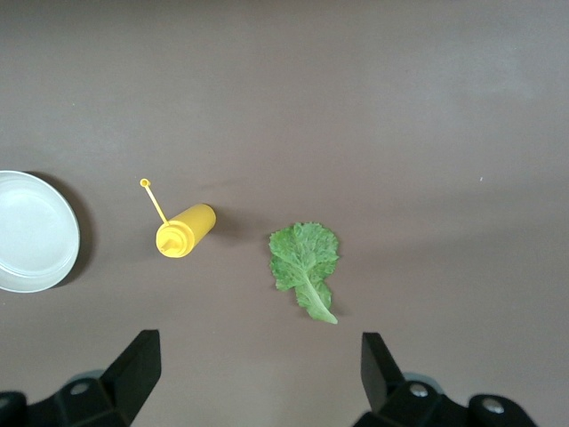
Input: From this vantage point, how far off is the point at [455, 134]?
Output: 53.3 centimetres
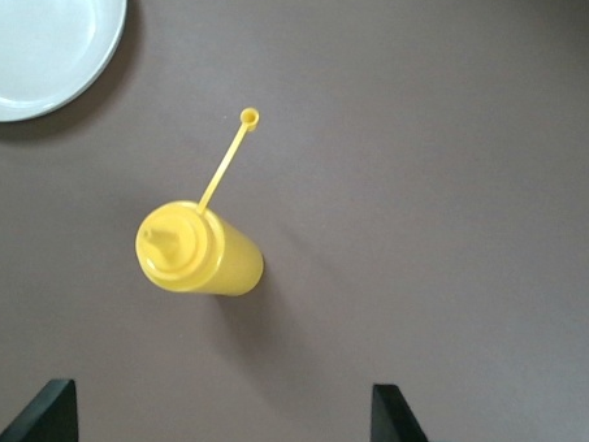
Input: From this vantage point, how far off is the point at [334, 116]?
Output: 40.6 centimetres
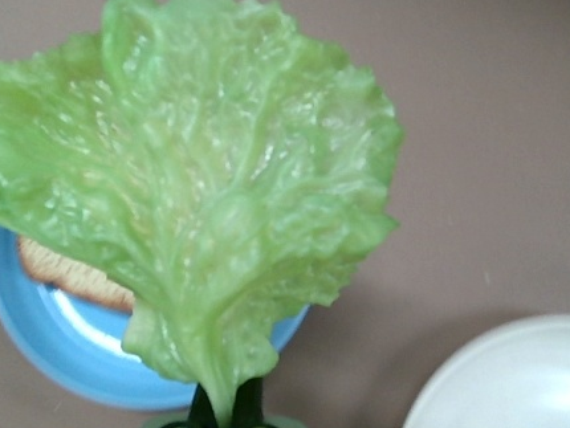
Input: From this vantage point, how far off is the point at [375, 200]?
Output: 12.3 centimetres
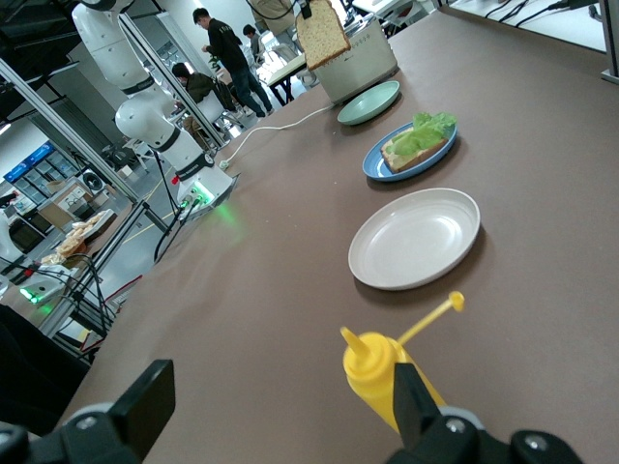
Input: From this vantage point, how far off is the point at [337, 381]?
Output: 45.3 centimetres
